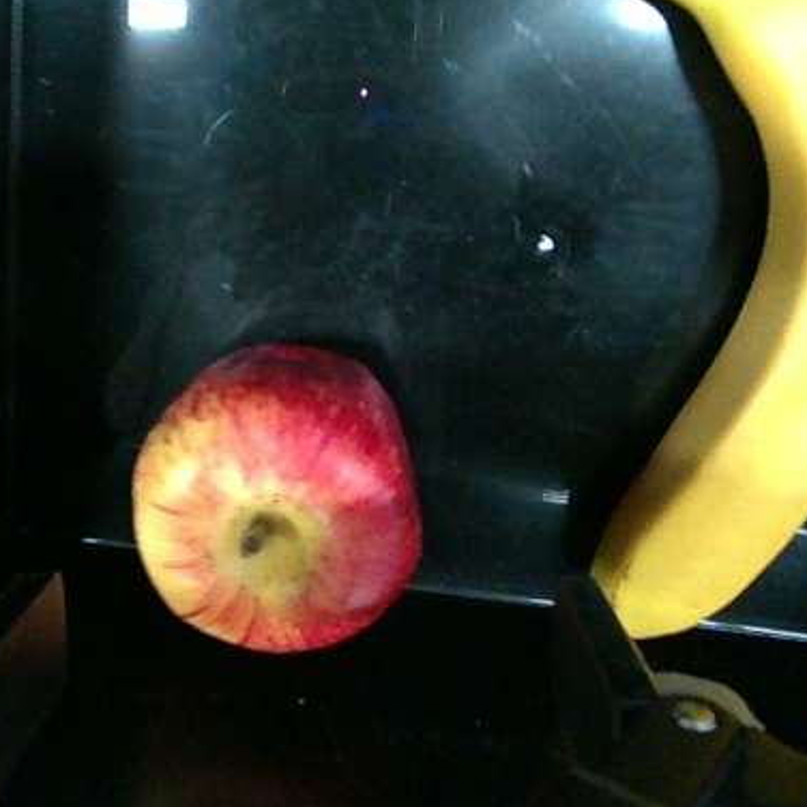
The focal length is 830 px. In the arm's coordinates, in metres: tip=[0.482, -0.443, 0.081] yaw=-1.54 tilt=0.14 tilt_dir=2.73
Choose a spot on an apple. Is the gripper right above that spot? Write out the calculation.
Apple: pixel (280, 496)
Spot straight below the gripper: (320, 565)
Gap right in the image ≈ -0.009 m
Gap up in the image ≈ 0.016 m
Image right, in the arm's axes = (cos(yaw), sin(yaw)) = (cos(-1.54), sin(-1.54)) = (0.031, -1.000)
Image up, in the arm's axes = (-sin(yaw), cos(yaw)) = (1.000, 0.031)
Move = gap right * image right + gap up * image up = -0.009 * (0.031, -1.000) + 0.016 * (1.000, 0.031) = (0.016, 0.009) m
New position = tip + move = (0.482, -0.443) + (0.016, 0.009) = (0.498, -0.434) m
Distance to move = sqrt(0.016^2 + 0.009^2) = 0.018 m
Lined up (within 0.02 m)? 0.018 < 0.02, so yes
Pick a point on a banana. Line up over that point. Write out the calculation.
Banana: pixel (803, 256)
Spot straight below the gripper: (320, 565)
Gap right in the image ≈ 0.112 m
Gap up in the image ≈ 0.064 m
Image right, in the arm's axes = (cos(yaw), sin(yaw)) = (cos(-1.54), sin(-1.54)) = (0.031, -1.000)
Image up, in the arm's axes = (-sin(yaw), cos(yaw)) = (1.000, 0.031)
Move = gap right * image right + gap up * image up = 0.112 * (0.031, -1.000) + 0.064 * (1.000, 0.031) = (0.067, -0.110) m
New position = tip + move = (0.482, -0.443) + (0.067, -0.110) = (0.549, -0.553) m
Distance to move = sqrt(0.067^2 + (-0.110)^2) = 0.129 m
Lined up already (within 0.02 m)? 0.129 >= 0.02, so no
